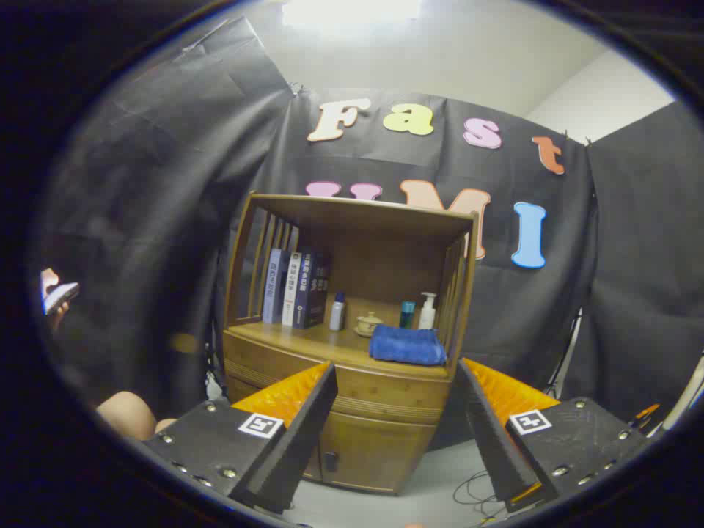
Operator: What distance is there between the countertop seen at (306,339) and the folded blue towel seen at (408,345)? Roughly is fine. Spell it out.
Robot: Two hundred seventy-two millimetres
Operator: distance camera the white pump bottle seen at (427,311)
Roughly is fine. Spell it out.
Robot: Six hundred ninety-six millimetres
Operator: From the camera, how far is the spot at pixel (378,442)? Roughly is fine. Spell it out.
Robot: Four hundred twenty-three millimetres
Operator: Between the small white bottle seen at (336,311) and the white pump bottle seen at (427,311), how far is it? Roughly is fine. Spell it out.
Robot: Two hundred eighty-six millimetres
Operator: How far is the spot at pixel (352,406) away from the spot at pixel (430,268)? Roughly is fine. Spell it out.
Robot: Five hundred seventy millimetres
